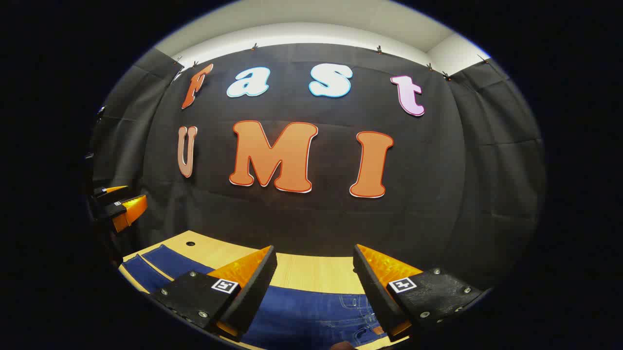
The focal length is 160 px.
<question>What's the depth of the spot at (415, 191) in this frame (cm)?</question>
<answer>58.3 centimetres</answer>
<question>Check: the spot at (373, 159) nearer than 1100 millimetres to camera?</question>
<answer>Yes</answer>
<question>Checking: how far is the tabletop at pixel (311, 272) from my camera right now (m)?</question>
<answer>0.516 metres</answer>
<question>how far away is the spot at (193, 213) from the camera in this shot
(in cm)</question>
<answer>59.6 centimetres</answer>
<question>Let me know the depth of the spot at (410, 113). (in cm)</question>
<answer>56.1 centimetres</answer>
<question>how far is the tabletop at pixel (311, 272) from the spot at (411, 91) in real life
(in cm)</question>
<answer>106.5 centimetres</answer>
